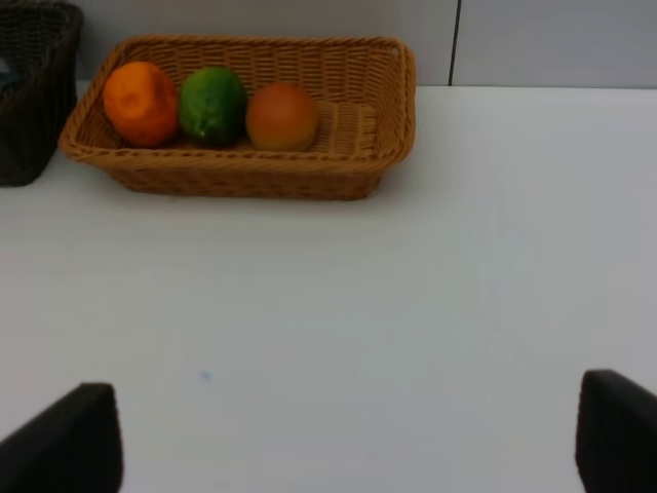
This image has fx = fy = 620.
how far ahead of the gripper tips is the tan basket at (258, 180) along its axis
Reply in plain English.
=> 40.5cm or so.
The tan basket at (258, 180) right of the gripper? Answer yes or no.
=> No.
